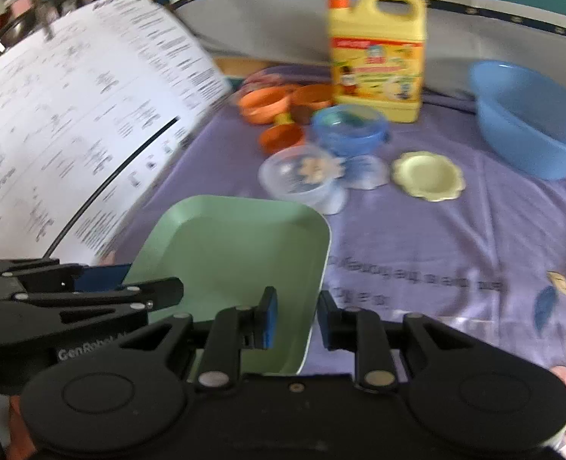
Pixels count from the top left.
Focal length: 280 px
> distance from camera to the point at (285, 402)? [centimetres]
roughly 5.0 cm
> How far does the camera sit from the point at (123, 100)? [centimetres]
roughly 44.5 cm
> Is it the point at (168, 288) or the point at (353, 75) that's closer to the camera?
the point at (168, 288)
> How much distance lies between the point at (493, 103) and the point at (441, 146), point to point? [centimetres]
roughly 11.2 cm
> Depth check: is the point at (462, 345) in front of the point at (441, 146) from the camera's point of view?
yes
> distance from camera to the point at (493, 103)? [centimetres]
roughly 27.5 cm
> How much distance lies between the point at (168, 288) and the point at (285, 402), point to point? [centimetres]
roughly 13.3 cm
